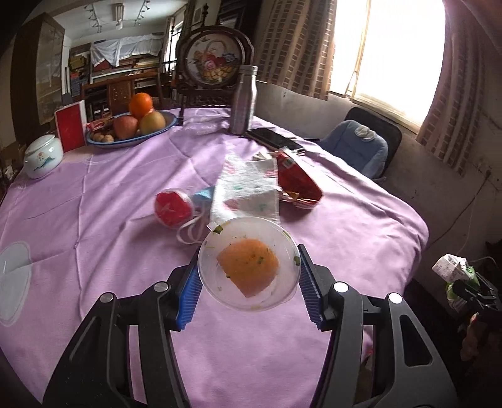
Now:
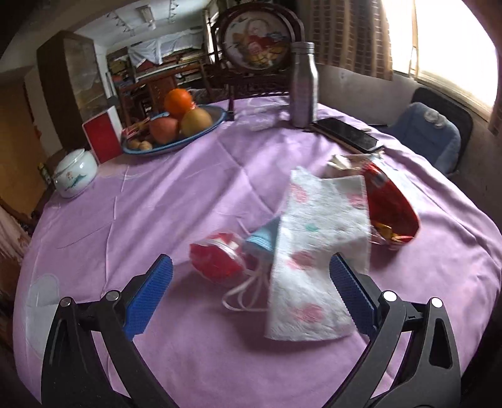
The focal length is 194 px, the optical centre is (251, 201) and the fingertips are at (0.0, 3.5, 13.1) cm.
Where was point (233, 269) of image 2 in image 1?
[185, 211]
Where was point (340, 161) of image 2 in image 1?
[264, 156]
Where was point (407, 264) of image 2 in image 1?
[316, 222]
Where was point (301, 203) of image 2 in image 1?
[231, 174]
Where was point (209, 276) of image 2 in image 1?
[166, 222]
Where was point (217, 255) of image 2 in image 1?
[175, 201]
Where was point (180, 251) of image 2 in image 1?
[143, 209]
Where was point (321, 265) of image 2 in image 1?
[244, 208]
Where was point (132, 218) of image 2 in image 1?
[101, 190]
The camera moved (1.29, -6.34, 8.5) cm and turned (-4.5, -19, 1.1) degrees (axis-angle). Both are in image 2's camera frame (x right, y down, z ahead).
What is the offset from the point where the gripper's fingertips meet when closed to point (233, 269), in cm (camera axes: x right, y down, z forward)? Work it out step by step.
In image 1: (185, 211)
Lens distortion: small
Corrected for the turn = (185, 211) rotated by (4.5, 19, -1.1) degrees = (252, 196)
Shift in y = 196 − 269 = -73 px
Pixels from centre = 196 − 201 = -5 px
Depth = (focal length × move down − pixels from centre × move ahead) / shift = (194 × (-6.34) − (-5) × 8.5) / (-73) = (-1229.96 − (-42.5)) / (-73) = -1187.46 / (-73) = 16.3 cm
Right of the camera ≈ -1.6 cm
Down from the camera ≈ 6.0 cm
Offset = (right, down, depth) − fingertips = (-1.6, 6.0, 16.3) − (0.0, 3.5, 13.1) = (-1.6, 2.5, 3.2) cm
Would closing now pinch that exact spot? no
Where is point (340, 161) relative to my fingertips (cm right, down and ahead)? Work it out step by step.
In image 1: (264, 156)
Lens distortion: too large to triangulate
Estimated depth ≈ 25.6 cm
Right of the camera ≈ 12.9 cm
Down from the camera ≈ -5.8 cm
Offset = (right, down, depth) − fingertips = (12.9, -5.8, 25.6) − (0.0, 3.5, 13.1) = (12.9, -9.3, 12.5) cm
Would closing now pinch that exact spot? no
